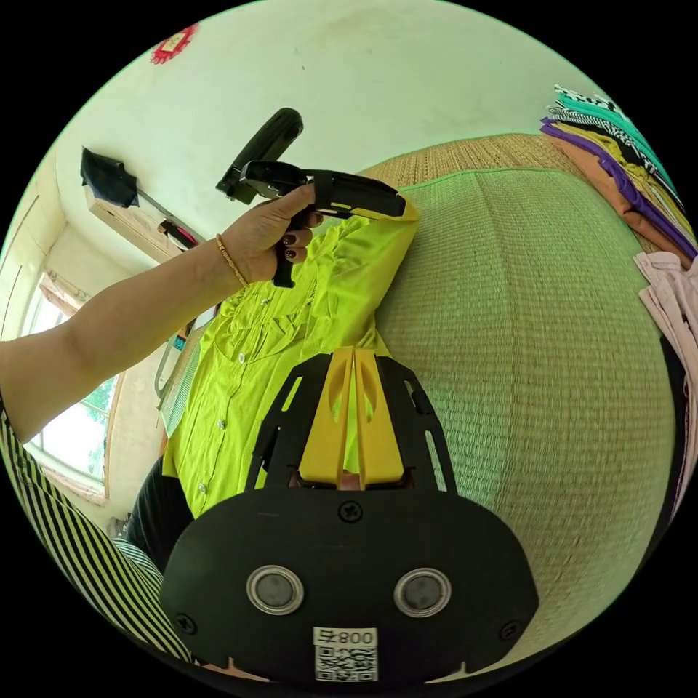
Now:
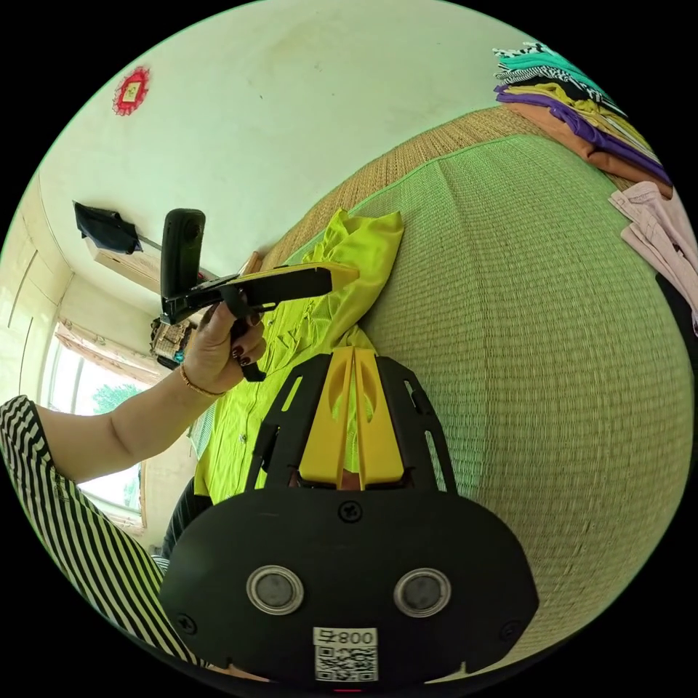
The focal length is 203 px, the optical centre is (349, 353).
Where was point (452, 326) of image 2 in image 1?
[481, 345]
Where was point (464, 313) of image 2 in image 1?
[494, 333]
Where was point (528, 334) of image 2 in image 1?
[551, 366]
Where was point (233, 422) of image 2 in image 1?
[211, 403]
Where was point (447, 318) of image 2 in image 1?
[476, 335]
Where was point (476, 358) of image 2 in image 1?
[503, 382]
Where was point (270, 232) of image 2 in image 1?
hidden
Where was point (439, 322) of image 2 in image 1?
[468, 338]
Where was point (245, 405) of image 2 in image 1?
[226, 387]
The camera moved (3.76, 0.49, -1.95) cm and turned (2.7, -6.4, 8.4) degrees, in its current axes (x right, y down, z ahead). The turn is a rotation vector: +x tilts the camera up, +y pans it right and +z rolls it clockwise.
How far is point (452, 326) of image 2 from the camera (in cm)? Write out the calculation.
Same point in image 1: (481, 345)
Lens distortion: too large to triangulate
Depth by eye ≈ 15.3 cm
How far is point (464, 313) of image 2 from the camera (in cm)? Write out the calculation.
Same point in image 1: (494, 333)
Lens distortion: too large to triangulate
Depth by eye ≈ 14.7 cm
